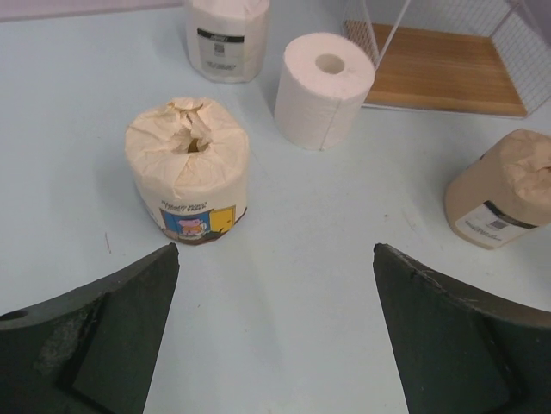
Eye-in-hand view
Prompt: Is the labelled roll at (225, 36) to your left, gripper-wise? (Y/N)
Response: Y

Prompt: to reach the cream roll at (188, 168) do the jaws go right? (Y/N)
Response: N

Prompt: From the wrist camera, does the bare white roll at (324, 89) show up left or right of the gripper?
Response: right

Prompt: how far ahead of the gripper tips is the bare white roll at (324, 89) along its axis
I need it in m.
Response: 0.27

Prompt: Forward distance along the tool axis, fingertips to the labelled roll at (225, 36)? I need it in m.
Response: 0.36

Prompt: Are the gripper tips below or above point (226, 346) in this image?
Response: above

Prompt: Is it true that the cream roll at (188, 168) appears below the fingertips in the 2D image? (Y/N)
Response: N

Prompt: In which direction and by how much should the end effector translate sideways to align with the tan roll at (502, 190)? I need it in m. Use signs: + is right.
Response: +0.24

